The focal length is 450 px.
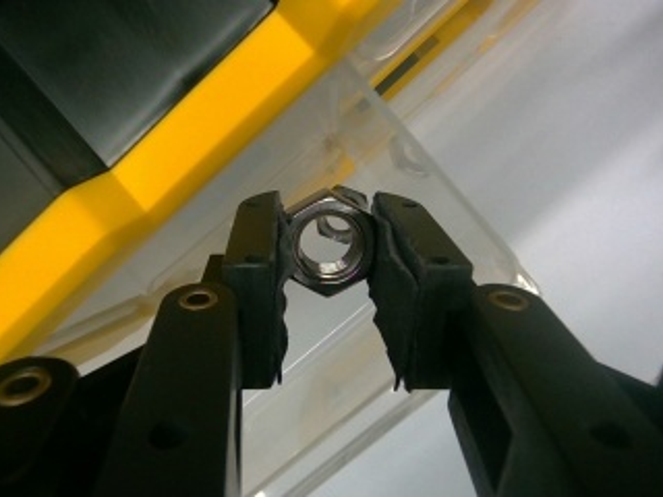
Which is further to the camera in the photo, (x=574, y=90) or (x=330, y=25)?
(x=574, y=90)

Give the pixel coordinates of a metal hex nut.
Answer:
[330,247]

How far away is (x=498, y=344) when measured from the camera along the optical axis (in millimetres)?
69

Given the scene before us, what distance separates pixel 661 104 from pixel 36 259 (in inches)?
18.84

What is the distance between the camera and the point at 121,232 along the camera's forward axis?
0.308ft

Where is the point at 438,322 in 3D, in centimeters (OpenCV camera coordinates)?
(1.9, 1.3, 8.4)

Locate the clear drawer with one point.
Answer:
(396, 168)

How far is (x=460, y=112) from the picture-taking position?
40.2 centimetres

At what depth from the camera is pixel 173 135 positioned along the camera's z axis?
9.7 centimetres

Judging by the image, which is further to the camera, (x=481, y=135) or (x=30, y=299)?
(x=481, y=135)

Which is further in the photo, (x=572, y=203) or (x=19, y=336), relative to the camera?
(x=572, y=203)

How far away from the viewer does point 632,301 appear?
0.41 meters

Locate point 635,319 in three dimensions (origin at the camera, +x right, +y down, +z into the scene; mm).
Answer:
(262, 62, 409)

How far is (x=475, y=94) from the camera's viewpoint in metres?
0.40

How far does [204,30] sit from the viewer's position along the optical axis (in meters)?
0.10

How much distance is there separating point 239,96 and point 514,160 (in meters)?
0.36

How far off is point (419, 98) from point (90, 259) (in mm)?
362

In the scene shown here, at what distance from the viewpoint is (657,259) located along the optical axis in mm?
407

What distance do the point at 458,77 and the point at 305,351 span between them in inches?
10.94
